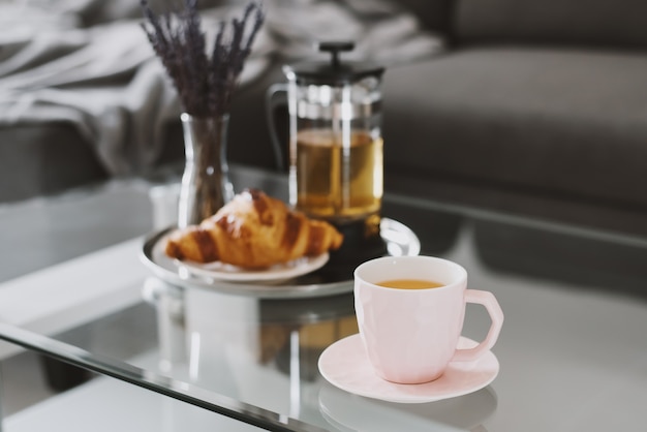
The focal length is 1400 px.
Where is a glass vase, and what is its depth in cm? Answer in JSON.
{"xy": [204, 168], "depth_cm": 149.7}
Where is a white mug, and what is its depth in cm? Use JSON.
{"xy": [418, 317], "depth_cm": 112.7}
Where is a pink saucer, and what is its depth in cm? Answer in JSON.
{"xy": [370, 386], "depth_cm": 114.6}
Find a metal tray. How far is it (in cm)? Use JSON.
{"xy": [283, 288], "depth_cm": 133.3}
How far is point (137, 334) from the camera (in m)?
1.302
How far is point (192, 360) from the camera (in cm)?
124.3
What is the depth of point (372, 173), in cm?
148.4
